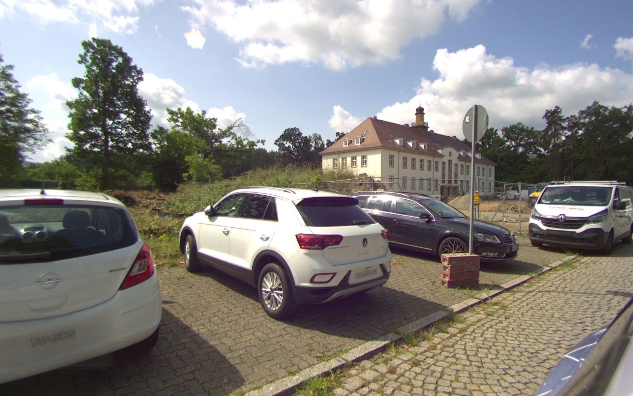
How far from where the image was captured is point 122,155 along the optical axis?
48187 millimetres

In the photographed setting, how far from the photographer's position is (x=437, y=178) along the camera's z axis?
7100cm

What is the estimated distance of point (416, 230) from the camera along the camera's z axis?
7.65 m

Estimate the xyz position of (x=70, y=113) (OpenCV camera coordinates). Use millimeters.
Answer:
(-35927, -11524, 48541)

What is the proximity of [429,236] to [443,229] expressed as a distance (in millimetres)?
378

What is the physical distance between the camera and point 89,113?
4483cm

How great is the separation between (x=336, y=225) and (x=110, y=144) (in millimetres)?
57044

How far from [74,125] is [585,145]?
344ft

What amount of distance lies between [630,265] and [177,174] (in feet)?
171

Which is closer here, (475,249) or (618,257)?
(475,249)

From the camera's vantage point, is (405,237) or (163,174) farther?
(163,174)

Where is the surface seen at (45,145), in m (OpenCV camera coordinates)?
(-31.11, -5.54, 38.24)

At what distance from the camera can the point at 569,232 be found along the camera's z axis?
8987mm

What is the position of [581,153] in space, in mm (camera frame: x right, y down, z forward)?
(65400, -9430, 79674)

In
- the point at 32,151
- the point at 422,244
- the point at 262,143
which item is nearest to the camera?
the point at 422,244

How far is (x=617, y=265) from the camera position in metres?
7.19

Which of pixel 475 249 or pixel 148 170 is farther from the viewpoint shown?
pixel 148 170

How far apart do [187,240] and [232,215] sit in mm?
1591

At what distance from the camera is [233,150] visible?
65.8m

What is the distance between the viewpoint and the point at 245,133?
2445 inches

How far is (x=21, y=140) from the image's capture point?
35.9m

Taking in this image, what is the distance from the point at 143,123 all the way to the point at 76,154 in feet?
31.7

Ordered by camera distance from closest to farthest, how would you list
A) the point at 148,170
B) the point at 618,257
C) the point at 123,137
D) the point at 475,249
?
the point at 475,249 → the point at 618,257 → the point at 123,137 → the point at 148,170
